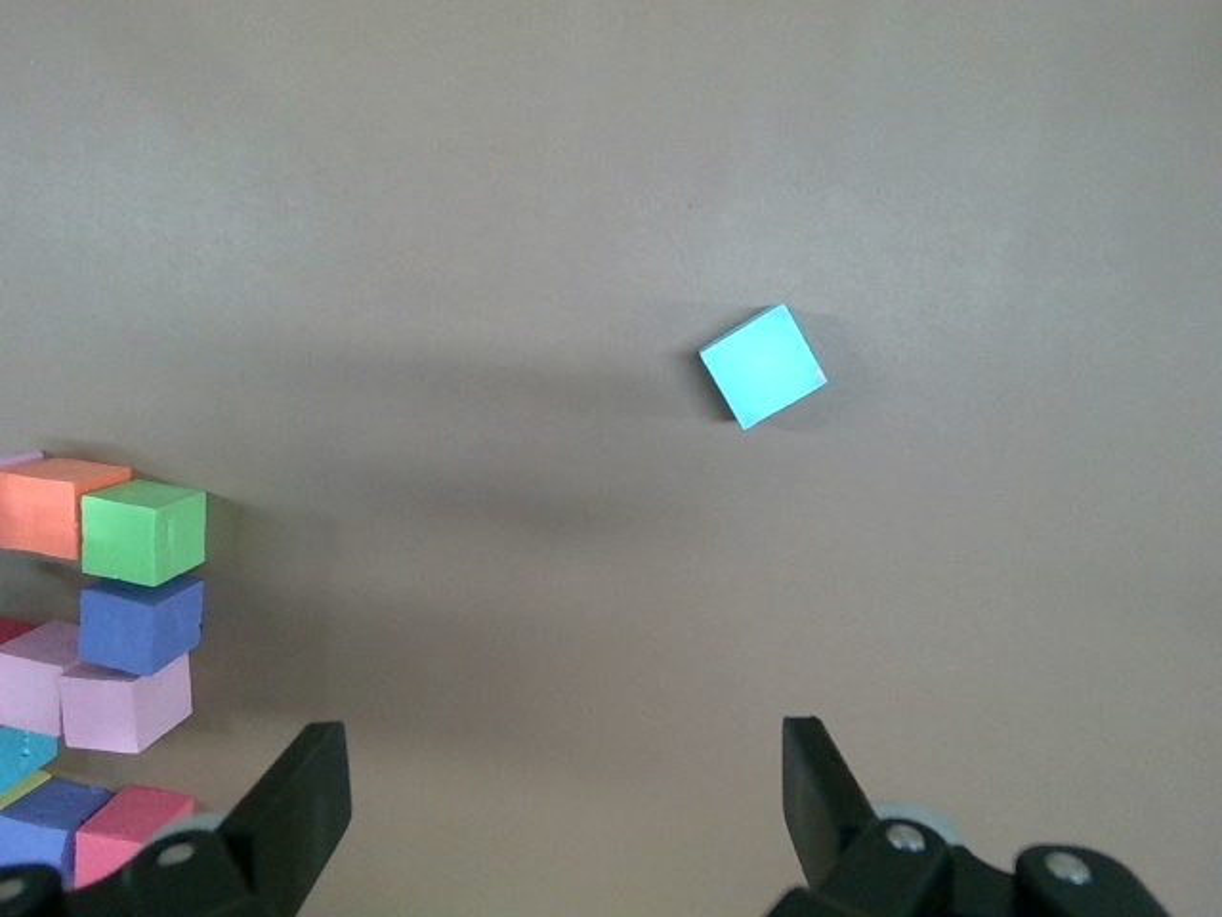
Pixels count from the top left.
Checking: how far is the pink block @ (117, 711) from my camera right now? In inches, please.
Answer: 21.7 inches
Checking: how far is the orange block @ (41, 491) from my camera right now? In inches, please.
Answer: 20.9 inches
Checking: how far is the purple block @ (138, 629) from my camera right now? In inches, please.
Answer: 21.3 inches
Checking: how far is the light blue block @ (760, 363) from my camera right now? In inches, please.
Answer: 18.6 inches
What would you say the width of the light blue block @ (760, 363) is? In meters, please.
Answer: 0.060 meters
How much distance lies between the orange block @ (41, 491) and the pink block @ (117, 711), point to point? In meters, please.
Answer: 0.173 meters
